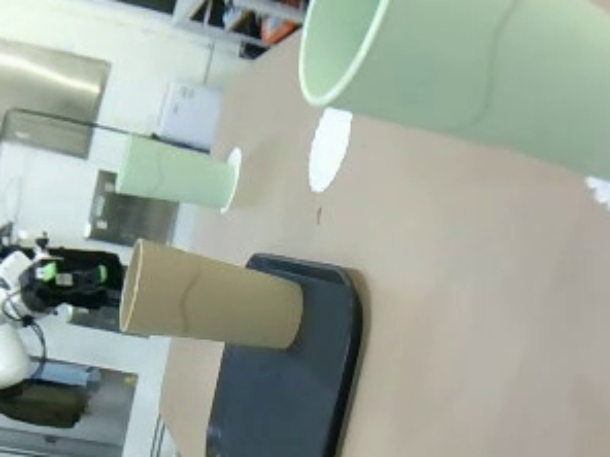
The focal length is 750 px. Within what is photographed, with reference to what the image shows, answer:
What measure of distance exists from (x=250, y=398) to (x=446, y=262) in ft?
1.190

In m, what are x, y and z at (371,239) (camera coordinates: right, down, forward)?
(0.053, 0.008, 0.587)

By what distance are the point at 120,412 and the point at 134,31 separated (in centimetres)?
238.5

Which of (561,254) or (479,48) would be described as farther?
(561,254)

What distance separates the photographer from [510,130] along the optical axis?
28.4cm

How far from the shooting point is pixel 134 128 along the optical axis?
14.690 ft

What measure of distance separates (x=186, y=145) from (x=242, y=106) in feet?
10.885

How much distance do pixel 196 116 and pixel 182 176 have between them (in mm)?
3432

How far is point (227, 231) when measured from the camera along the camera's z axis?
3.396ft

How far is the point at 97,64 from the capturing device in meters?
4.434

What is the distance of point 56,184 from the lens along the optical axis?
4.295 metres

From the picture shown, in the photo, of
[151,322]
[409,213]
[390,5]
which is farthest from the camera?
[151,322]

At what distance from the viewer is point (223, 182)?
1.068 meters

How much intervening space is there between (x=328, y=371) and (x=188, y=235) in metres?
3.956

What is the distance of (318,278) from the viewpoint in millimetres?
661

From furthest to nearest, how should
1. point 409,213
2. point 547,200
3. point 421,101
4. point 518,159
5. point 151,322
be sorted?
1. point 151,322
2. point 409,213
3. point 518,159
4. point 547,200
5. point 421,101

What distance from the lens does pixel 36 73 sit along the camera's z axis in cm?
430.7

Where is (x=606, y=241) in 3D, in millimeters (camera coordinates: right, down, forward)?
(144, 3, 339)

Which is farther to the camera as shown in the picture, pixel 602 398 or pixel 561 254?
pixel 561 254

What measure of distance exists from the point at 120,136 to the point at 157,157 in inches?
139.77

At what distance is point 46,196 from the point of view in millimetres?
4272

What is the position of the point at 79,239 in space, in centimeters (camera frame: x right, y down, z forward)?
(-133.5, 4.6, 431.4)

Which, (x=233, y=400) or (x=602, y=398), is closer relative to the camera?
(x=602, y=398)
